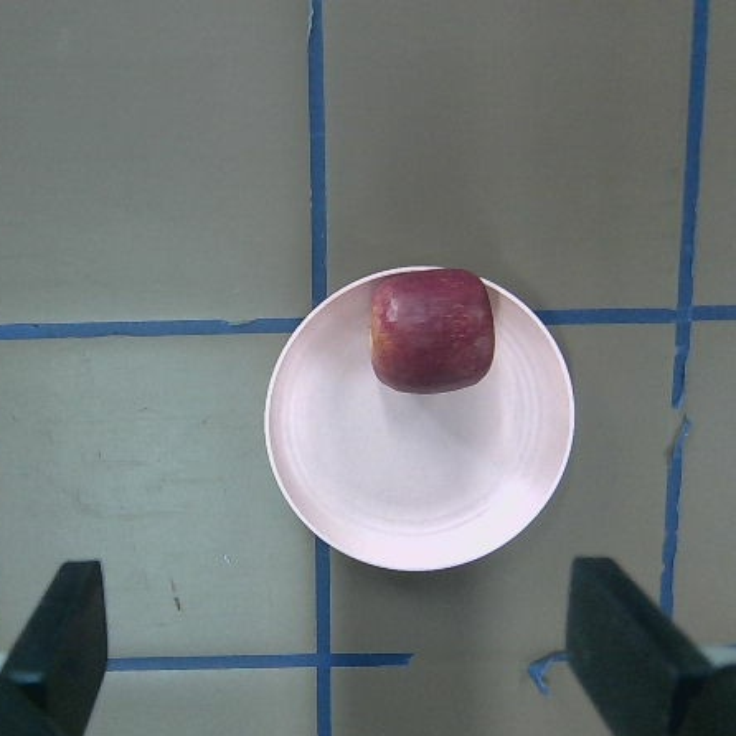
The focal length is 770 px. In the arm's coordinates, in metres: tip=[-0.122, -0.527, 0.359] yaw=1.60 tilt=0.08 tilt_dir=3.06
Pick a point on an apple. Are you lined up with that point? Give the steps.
Apple: at (433, 314)
Spot straight below the gripper: (304, 387)
Offset right in the picture ≈ 0.071 m
Offset up in the picture ≈ 0.048 m
Picture right, in the arm's axes = (cos(yaw), sin(yaw)) = (cos(1.60), sin(1.60)) = (-0.029, 1.000)
Picture up, in the arm's axes = (-sin(yaw), cos(yaw)) = (-1.000, -0.029)
Move = offset right × picture right + offset up × picture up = 0.071 × (-0.029, 1.000) + 0.048 × (-1.000, -0.029) = (-0.050, 0.070) m
New position = tip + move = (-0.122, -0.527) + (-0.050, 0.070) = (-0.172, -0.457) m
Length of the move = √((-0.050)² + 0.070²) = 0.086 m
Lined up (within 0.02 m)? 0.086 ≥ 0.02, so no
